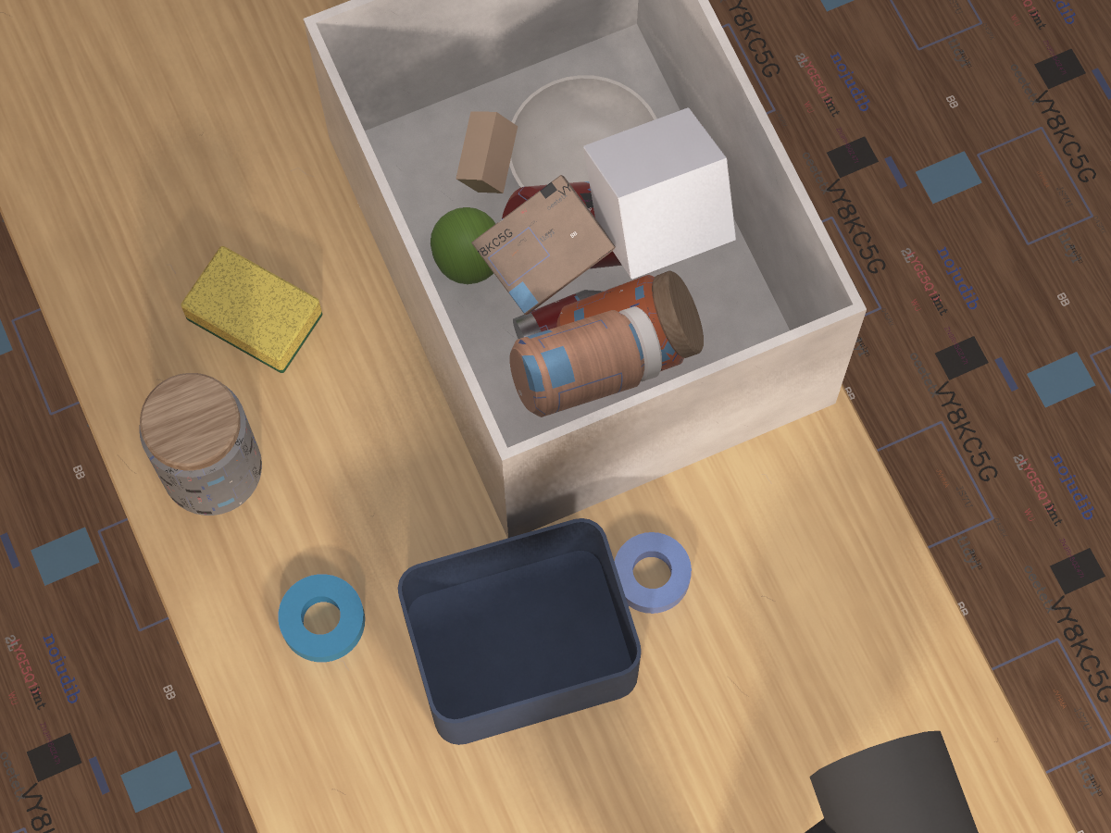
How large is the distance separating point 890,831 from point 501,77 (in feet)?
3.207

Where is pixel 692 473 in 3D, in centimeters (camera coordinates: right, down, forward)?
(11.4, 4.8, 199.8)

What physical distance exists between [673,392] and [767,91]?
4.670ft

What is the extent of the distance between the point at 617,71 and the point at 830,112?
3.513 feet

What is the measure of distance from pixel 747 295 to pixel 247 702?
54.4cm

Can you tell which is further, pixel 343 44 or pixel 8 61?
pixel 8 61

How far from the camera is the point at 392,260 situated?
6.510 feet

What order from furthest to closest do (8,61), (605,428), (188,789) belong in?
(188,789)
(8,61)
(605,428)

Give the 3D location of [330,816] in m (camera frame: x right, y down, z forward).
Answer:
(-0.179, 0.320, 1.908)

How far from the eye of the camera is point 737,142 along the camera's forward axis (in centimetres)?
195.2

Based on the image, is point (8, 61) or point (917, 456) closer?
point (8, 61)

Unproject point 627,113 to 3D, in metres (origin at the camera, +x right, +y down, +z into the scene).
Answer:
(0.062, -0.263, 2.075)

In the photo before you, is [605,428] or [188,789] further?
[188,789]

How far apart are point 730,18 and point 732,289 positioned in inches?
47.67

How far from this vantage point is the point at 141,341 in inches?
80.21

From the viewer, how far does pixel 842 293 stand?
1829 mm

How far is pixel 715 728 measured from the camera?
6.330ft

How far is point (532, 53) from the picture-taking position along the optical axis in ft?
6.875

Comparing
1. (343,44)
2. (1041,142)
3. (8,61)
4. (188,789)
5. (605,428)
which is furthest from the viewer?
(1041,142)

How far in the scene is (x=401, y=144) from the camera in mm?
2092

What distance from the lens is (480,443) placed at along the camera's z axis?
6.182ft

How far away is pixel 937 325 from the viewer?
304.0 cm

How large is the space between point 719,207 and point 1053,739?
49.11 inches
